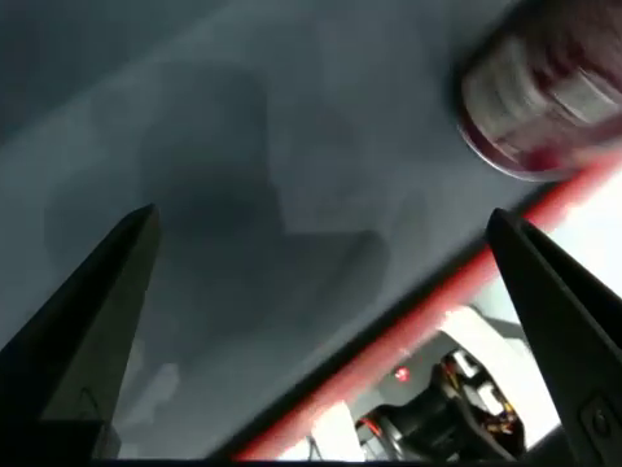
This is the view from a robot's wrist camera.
- Can you see whether the surface at (267, 370) or the surface at (4, 409) is farther from the camera?
(A) the surface at (267, 370) (B) the surface at (4, 409)
- A
- dist the surface at (583, 350) to the surface at (582, 370)? A rough figure will do.
- 4 millimeters
- Now find how far the surface at (588, 328) is from the surface at (237, 108).
(A) 99 millimeters (B) 47 millimeters (C) 69 millimeters (D) 143 millimeters
- D
- I'm checking: the surface at (297, 55) further than 90 millimeters from the camera?
(A) No (B) Yes
- B
- Farther one, the surface at (582, 370) or the surface at (237, 108)?
(A) the surface at (582, 370) (B) the surface at (237, 108)
- B
